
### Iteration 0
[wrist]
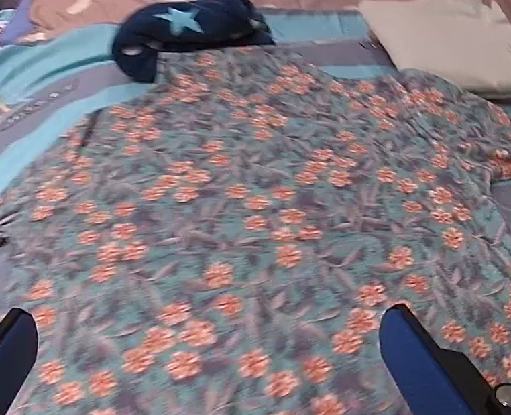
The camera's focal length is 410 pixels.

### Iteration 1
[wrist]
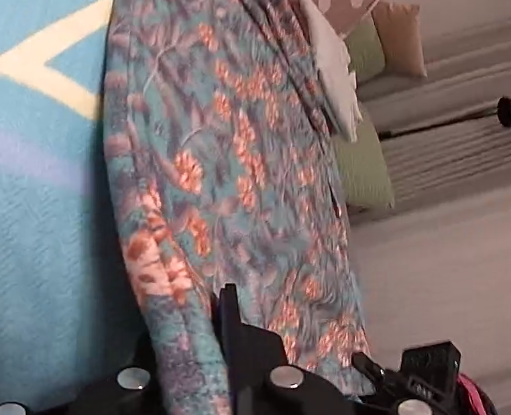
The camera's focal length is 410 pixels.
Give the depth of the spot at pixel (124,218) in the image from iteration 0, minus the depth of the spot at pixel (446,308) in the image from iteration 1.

-1.096 m

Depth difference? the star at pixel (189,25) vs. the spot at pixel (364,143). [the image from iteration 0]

0.070 m

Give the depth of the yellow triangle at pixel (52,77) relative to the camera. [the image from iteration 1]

0.116 m

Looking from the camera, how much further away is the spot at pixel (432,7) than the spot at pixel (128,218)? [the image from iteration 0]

0.204 m

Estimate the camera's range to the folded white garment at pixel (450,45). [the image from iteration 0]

0.460 m

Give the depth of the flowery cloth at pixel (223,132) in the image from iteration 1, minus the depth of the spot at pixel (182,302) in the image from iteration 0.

-0.069 m

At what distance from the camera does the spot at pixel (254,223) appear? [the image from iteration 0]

0.316 m

